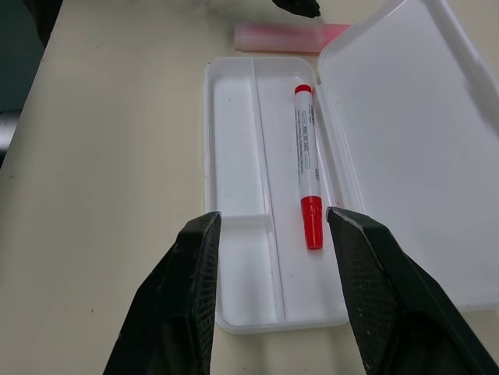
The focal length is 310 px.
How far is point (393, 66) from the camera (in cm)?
19.9
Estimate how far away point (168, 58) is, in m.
0.257
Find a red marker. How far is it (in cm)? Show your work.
Position in the image: (304, 105)
Opposite edges: (298, 168), (317, 166)
Size in pixels = sqrt((317 - 298)^2 + (168 - 166)^2) = 19 px
Real size: about 1.3 cm
Depth = focal length * real size / size in pixels = 310 * 1.3 / 19 = 21.2 cm
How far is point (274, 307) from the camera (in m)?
0.178
